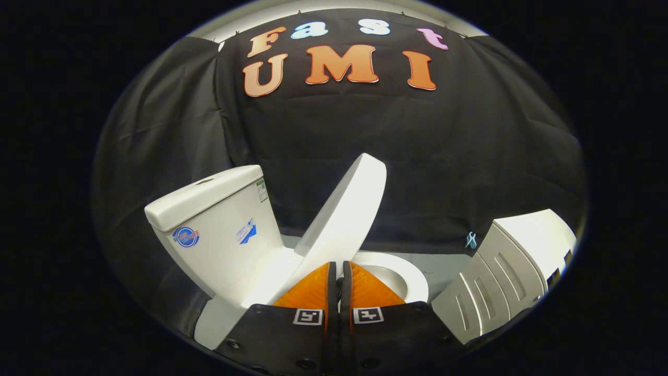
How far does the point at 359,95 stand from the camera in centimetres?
77.7

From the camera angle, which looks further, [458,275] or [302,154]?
[302,154]

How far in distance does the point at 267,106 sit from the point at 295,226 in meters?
1.046

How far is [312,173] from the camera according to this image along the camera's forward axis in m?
1.062

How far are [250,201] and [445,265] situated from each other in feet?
4.348

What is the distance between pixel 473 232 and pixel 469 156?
70.5 cm

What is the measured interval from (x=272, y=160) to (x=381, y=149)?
0.705 metres

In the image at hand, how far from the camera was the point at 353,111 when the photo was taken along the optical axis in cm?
83.0

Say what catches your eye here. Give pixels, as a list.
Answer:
- toilet lid [345,213]

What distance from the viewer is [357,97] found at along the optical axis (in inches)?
30.94

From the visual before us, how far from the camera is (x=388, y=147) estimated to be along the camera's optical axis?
89.5 cm

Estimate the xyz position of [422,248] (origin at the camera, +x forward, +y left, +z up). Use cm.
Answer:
(116.5, -65.7, -48.0)

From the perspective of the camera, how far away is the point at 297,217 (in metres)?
1.270

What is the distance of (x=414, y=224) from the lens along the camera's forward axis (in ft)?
3.624

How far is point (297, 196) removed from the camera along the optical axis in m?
1.172

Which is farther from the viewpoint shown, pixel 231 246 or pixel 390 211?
pixel 390 211

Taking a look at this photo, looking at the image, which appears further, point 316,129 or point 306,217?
point 306,217

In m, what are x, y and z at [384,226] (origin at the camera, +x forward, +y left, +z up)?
(1.158, -0.323, -0.251)
